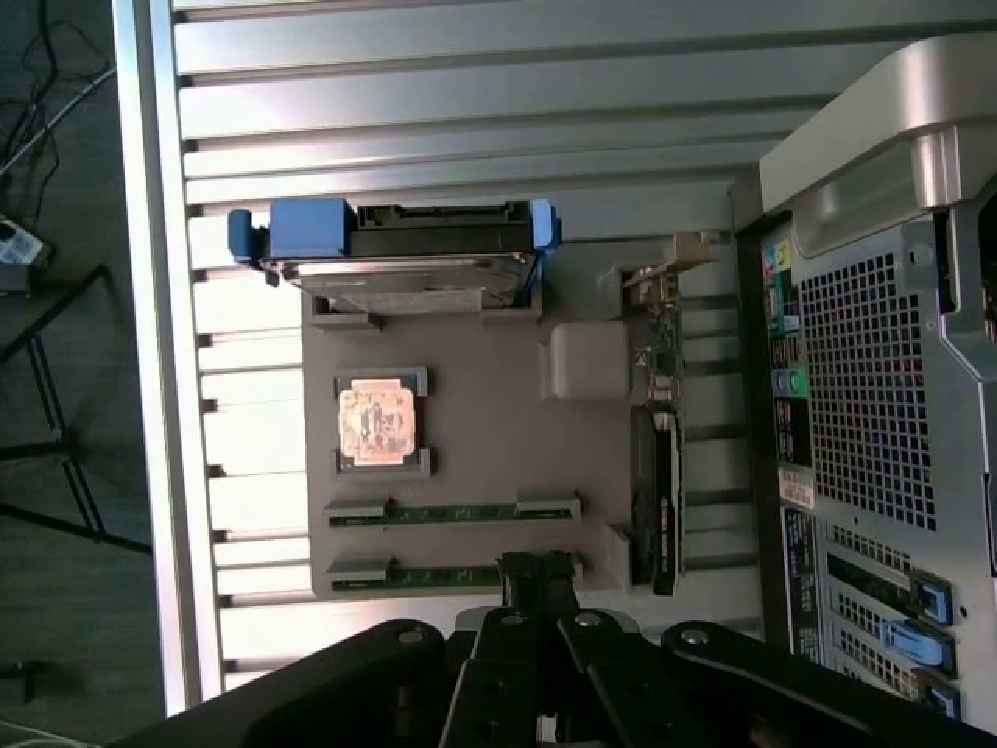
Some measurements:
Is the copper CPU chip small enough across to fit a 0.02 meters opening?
No
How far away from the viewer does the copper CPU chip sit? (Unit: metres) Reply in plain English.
The copper CPU chip lies at roughly 0.348 meters from the camera.
